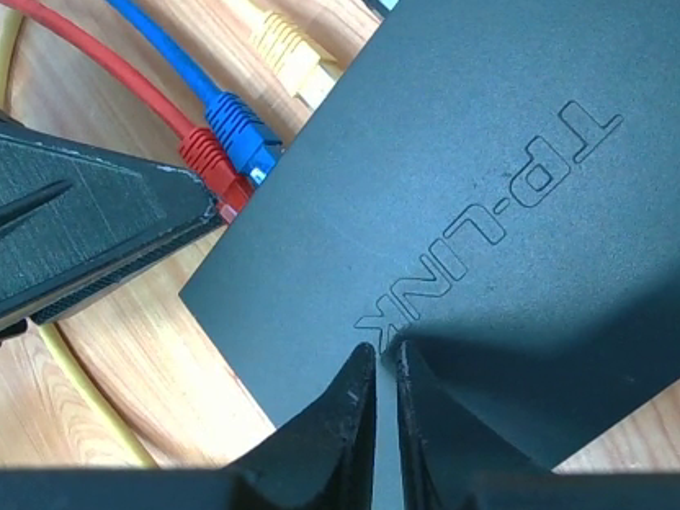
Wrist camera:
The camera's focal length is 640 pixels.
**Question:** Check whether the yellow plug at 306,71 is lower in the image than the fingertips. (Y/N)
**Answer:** N.

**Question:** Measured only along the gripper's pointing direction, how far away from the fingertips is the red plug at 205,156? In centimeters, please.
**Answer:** Roughly 6.0 centimeters.

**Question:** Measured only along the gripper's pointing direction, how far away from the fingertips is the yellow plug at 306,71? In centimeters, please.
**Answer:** Roughly 7.2 centimeters.

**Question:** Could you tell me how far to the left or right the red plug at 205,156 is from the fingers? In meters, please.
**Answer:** 0.052 meters to the left to line up with the red plug at 205,156.

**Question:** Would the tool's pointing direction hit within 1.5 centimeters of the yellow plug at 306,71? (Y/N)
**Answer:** N

